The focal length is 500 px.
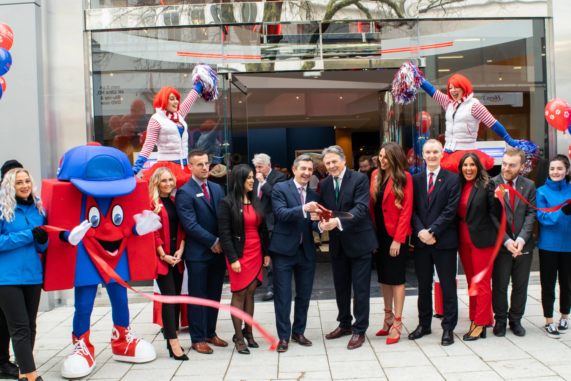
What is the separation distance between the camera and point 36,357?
4.69m

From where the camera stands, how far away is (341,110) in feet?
44.0

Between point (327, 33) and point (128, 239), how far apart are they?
4418 mm

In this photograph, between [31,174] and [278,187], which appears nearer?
[278,187]

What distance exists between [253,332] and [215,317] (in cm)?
50

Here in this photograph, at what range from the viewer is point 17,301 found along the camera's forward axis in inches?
150

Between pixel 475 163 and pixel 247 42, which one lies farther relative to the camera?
pixel 247 42

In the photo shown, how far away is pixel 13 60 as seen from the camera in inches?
257

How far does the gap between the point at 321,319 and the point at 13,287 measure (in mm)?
3156

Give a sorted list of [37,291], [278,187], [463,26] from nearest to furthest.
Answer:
[37,291]
[278,187]
[463,26]

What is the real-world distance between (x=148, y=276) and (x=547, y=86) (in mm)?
5896

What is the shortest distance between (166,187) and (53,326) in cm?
239

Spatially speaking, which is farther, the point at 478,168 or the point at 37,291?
the point at 478,168

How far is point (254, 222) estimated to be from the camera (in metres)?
4.64

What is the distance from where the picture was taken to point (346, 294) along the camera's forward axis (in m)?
4.95

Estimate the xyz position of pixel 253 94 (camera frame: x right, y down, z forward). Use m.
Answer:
(-0.68, -2.06, 10.91)

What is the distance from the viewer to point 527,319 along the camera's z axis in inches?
209

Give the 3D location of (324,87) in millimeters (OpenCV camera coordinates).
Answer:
(843, -2219, 10954)

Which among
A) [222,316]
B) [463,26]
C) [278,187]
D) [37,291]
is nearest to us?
[37,291]

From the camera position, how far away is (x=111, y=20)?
23.1 ft

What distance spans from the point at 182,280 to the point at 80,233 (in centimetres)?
136

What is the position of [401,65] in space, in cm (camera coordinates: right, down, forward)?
(161, -173, 706)

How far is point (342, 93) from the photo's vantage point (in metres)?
12.0
